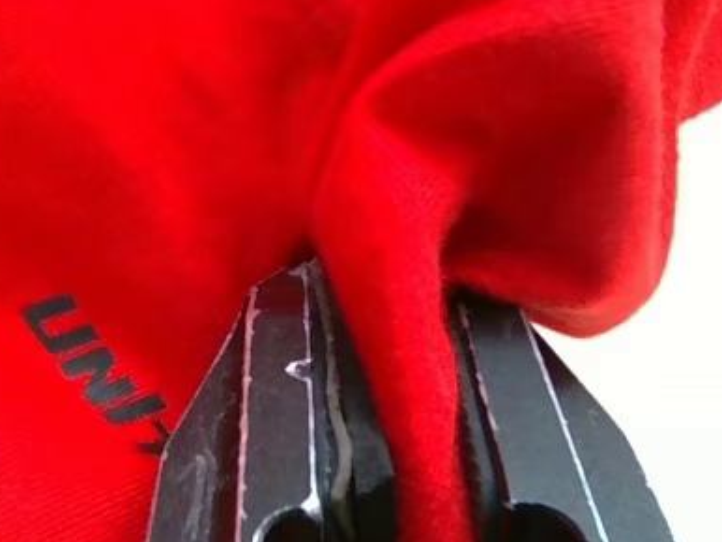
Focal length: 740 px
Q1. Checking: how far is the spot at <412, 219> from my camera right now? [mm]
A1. 67 millimetres or so.

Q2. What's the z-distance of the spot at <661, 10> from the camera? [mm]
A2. It's 61 millimetres away.

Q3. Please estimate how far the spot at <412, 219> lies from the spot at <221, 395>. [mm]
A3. About 24 millimetres apart.

